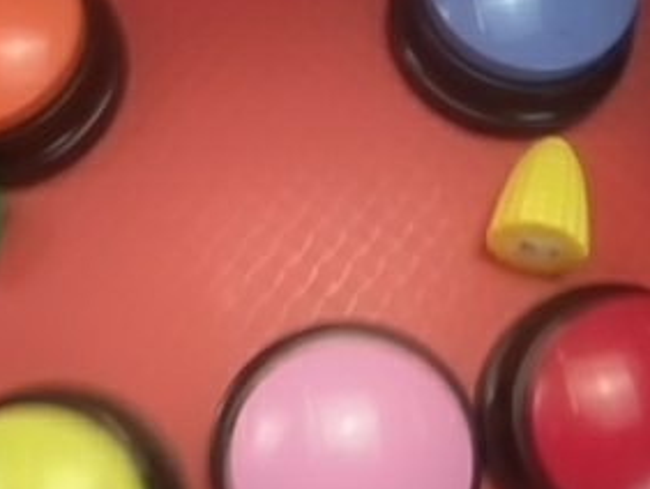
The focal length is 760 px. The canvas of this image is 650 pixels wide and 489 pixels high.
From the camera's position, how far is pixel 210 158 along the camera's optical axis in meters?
0.272

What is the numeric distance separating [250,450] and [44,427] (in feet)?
0.201

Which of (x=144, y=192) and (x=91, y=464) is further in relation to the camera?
(x=144, y=192)

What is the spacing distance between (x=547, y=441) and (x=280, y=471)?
0.263 feet

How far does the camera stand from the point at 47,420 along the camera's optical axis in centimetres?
22.0

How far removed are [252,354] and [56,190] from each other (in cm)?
9.0

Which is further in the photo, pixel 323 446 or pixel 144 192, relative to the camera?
pixel 144 192

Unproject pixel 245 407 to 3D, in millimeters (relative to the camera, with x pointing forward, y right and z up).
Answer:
(223, -24, -48)

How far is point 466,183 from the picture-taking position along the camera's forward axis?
0.891 feet

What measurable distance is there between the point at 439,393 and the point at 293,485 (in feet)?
0.168

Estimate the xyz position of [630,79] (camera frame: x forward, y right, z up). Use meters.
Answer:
(0.284, 0.111, 0.060)

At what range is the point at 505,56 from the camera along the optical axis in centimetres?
24.9

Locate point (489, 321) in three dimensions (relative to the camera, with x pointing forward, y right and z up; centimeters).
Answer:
(25.9, 5.6, -2.6)

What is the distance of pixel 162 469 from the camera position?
23.3 cm

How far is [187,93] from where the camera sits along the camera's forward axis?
27.8cm

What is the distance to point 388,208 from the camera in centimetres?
26.8

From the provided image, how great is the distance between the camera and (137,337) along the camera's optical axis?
25.5 centimetres

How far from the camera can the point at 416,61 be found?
10.59 inches

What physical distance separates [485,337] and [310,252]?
0.066 metres

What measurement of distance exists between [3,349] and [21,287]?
2.2cm
